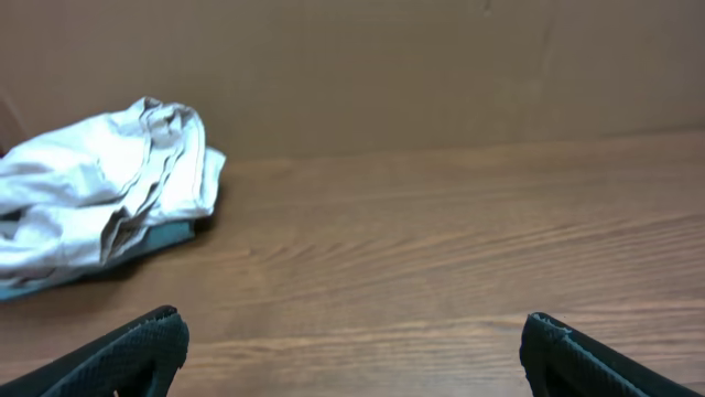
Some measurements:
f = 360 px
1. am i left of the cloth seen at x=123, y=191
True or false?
false
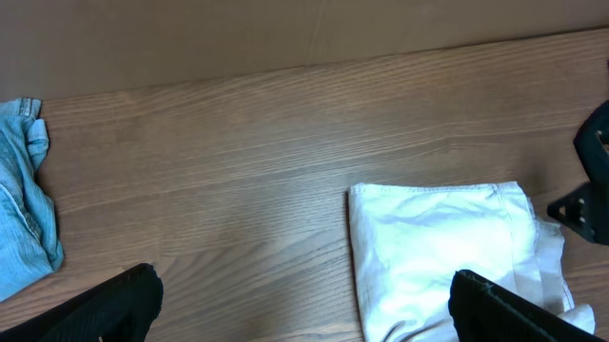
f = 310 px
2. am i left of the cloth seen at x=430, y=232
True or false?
true
